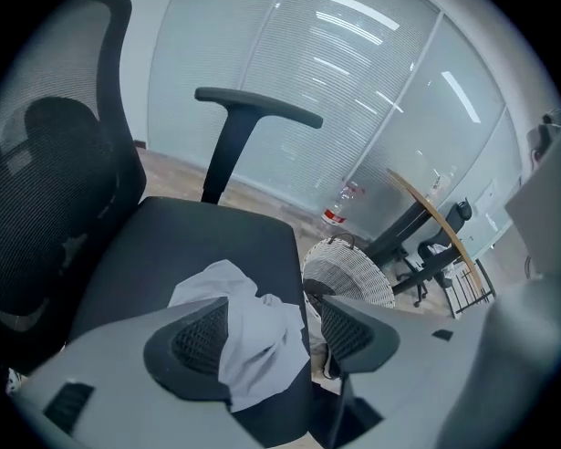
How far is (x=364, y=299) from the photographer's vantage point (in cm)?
55.7

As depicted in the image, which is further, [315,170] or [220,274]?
[315,170]

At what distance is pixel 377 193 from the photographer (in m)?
1.165

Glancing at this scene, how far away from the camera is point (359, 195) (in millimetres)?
1037

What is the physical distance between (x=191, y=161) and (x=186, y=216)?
1.374 m

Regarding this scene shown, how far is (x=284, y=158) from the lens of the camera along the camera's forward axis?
1.151m

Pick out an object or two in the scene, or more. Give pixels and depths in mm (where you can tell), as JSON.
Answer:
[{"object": "plastic bottle", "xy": [342, 202], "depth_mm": 1081}, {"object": "basket", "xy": [360, 278], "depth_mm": 586}, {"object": "garment", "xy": [254, 336]}]

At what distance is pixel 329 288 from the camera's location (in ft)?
2.303

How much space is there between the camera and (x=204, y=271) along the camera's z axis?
0.748ft

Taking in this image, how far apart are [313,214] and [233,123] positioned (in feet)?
4.185

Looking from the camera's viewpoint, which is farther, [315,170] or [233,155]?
[315,170]

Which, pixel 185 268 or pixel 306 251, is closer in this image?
pixel 185 268

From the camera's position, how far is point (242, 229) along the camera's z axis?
1.100ft

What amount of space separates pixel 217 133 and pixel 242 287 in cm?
135.7

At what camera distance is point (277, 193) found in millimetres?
1370

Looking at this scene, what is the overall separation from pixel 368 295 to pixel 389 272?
3.569 feet

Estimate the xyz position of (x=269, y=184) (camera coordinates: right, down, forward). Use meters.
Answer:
(-0.108, -0.397, 1.342)

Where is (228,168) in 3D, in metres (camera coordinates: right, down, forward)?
(-0.124, -0.136, 0.306)
